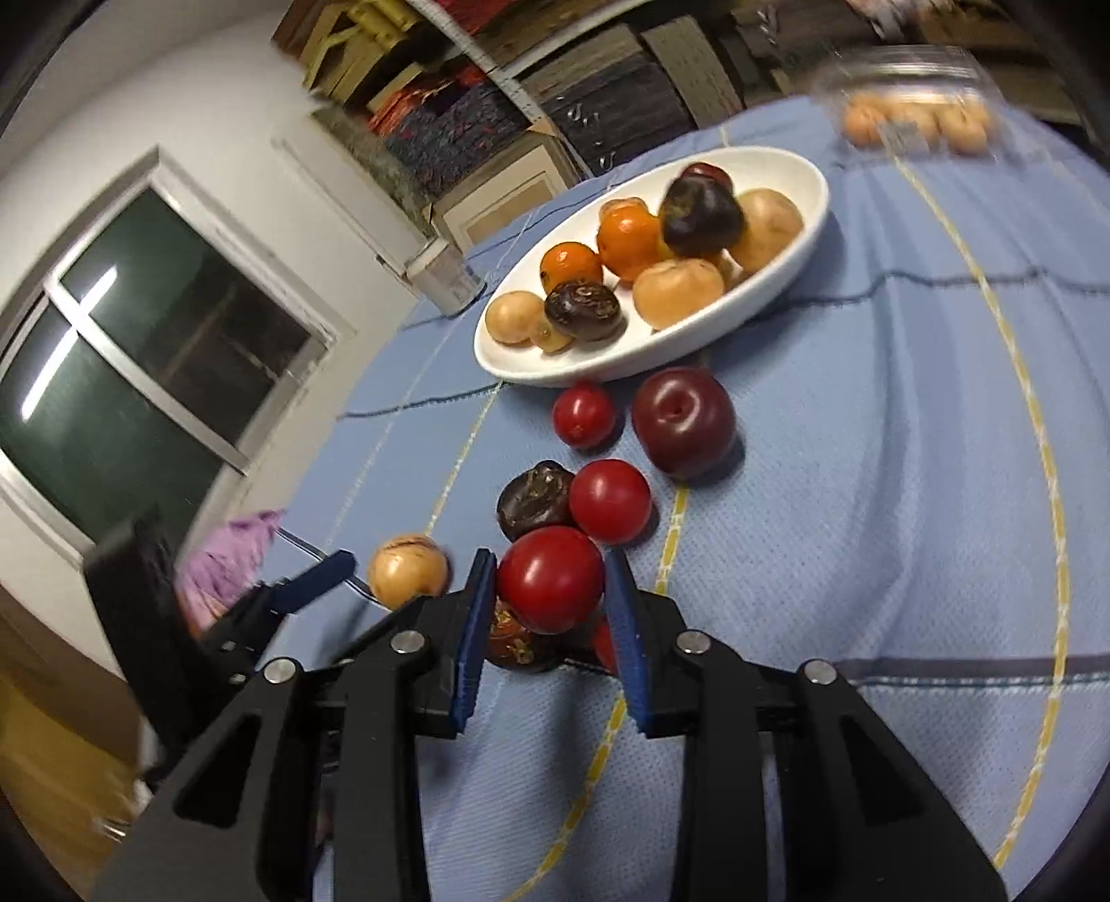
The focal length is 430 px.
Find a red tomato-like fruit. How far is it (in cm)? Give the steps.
Location: (549, 574)
Edge pixels: (513, 613), (593, 544)
Apparent span = √((593 - 513)² + (613 - 544)²) = 106 px
Physical span ≈ 3.1 cm
Depth = focal length × physical span / apparent span = 430 × 3.1 / 106 = 12.6 cm
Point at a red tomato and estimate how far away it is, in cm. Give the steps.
Location: (610, 496)
Edge pixels: (569, 501), (651, 501)
Apparent span = 651 - 569 = 82 px
Physical span ≈ 3.0 cm
Depth = focal length × physical span / apparent span = 430 × 3.0 / 82 = 15.7 cm
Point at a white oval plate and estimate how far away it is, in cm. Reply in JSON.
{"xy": [642, 349], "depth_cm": 16.8}
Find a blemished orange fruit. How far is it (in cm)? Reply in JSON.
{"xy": [568, 261], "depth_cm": 25.2}
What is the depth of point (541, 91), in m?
0.964
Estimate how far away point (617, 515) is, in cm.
14.9
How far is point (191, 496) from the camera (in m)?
0.994
